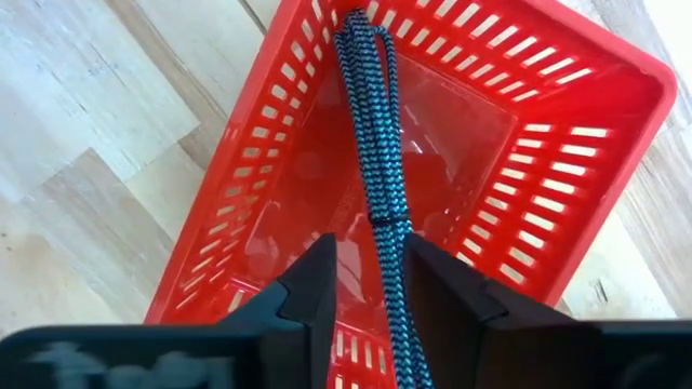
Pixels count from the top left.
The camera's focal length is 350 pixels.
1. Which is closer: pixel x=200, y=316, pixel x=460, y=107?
pixel x=200, y=316
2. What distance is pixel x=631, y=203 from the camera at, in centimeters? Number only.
16.7
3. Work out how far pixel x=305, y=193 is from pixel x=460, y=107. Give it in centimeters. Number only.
8.2
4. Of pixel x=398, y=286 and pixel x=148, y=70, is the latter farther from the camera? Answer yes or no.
yes
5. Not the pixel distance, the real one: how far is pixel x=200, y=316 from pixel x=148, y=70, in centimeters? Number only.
10.6
